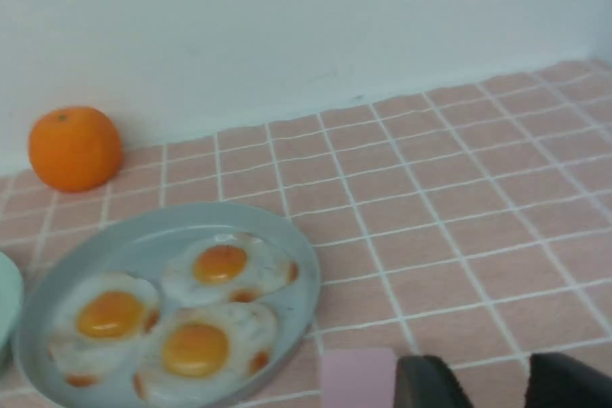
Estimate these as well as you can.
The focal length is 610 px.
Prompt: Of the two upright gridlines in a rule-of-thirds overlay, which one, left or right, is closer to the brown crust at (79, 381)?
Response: left

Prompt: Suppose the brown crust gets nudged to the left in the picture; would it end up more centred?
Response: no

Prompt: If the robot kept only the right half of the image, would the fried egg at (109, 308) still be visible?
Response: no

